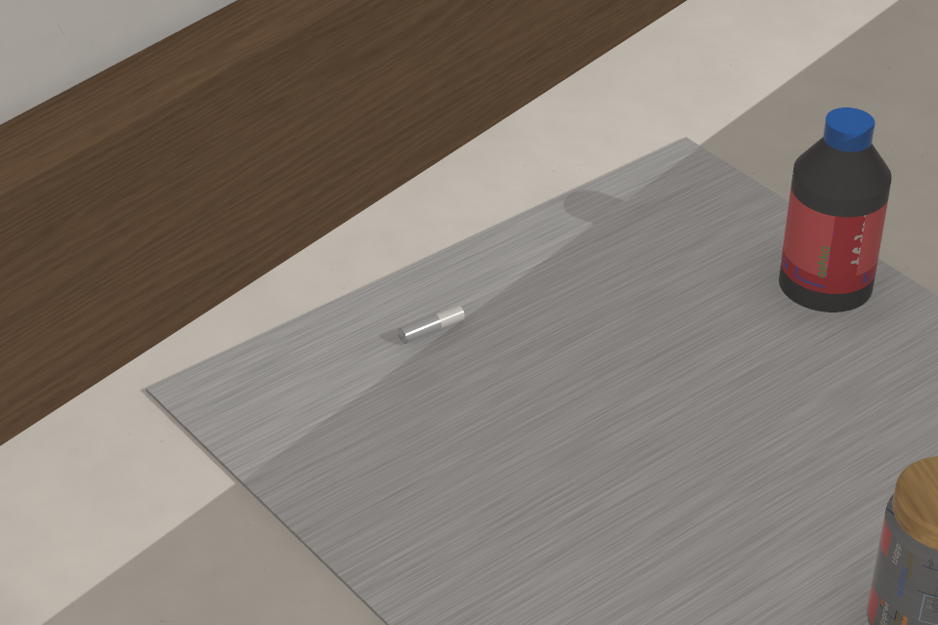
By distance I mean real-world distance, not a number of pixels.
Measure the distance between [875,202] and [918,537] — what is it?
0.299m

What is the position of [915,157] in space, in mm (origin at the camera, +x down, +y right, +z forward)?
(-110, 317, 1431)

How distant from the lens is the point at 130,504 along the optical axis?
1.145 metres

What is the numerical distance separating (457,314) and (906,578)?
0.362 m

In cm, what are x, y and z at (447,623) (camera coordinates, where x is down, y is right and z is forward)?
(16.6, -1.1, 107.2)

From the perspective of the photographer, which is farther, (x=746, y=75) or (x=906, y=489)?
(x=746, y=75)

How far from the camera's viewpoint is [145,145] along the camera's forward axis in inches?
108.54

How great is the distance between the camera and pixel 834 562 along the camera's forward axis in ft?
3.643

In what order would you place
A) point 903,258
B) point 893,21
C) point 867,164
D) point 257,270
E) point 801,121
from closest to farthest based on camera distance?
point 867,164 → point 903,258 → point 801,121 → point 893,21 → point 257,270

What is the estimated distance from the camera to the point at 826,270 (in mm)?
1266

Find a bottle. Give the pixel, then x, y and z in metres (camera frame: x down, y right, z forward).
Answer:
(835,216), at (-0.059, 0.226, 1.240)

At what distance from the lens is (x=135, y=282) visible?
8.254ft

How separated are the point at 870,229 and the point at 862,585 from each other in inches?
10.05

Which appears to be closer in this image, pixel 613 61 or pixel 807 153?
pixel 807 153

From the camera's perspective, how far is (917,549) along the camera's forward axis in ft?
3.303

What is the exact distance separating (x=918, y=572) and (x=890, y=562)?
1.9cm

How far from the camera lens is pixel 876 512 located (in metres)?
1.142

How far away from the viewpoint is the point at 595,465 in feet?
3.841
